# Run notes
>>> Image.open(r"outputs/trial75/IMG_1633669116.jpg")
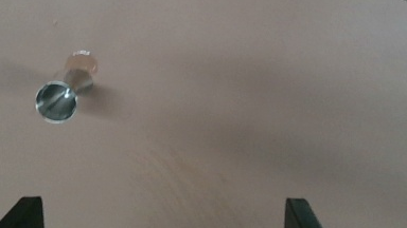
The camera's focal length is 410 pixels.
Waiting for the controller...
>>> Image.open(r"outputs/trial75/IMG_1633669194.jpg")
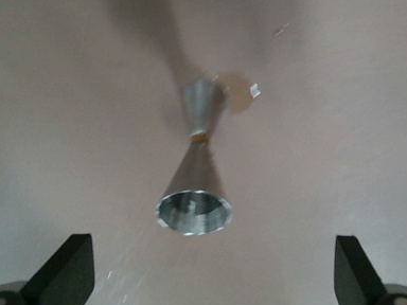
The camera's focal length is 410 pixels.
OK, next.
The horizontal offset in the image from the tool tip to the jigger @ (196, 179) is 0.7 inches to the left.
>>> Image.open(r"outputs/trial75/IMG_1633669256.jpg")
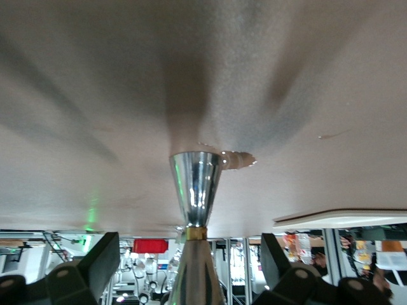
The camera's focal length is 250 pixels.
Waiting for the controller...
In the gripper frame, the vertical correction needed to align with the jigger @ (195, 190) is 1.5 inches up.
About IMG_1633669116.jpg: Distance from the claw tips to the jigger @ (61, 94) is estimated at 13.4 inches.
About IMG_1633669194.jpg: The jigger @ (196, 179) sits 10.1 inches from the camera.
